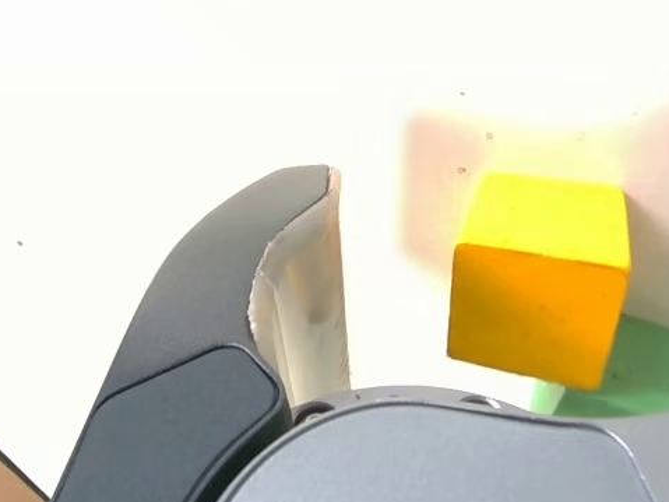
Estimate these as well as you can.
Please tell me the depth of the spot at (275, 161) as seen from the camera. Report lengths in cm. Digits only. 19.2
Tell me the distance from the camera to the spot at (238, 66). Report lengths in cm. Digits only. 17.7
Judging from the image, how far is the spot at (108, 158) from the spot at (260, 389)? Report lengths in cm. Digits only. 18.8
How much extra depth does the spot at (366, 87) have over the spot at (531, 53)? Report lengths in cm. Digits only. 2.3
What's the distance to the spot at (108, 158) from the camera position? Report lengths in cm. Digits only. 22.7
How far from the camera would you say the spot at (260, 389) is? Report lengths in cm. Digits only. 6.9
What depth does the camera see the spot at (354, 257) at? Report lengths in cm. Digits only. 20.2
